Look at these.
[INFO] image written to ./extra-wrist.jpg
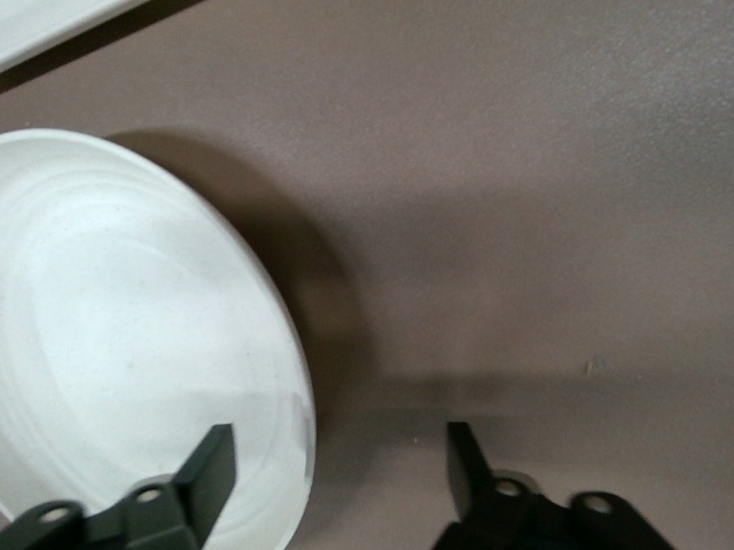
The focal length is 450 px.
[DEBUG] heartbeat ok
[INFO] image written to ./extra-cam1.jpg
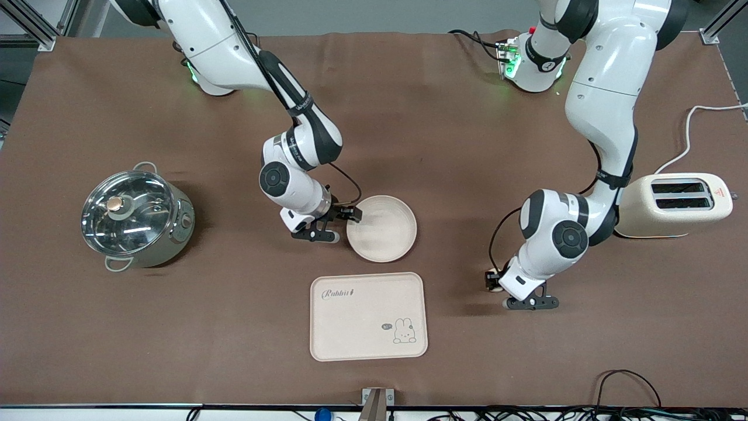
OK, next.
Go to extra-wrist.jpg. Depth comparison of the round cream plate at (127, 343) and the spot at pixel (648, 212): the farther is the round cream plate at (127, 343).
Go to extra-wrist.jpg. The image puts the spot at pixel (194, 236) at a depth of 0.160 m.
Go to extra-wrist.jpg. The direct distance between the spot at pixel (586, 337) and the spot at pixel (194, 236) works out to 0.137 m.
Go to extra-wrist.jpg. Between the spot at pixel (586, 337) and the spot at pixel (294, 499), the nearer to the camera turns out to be the spot at pixel (586, 337).
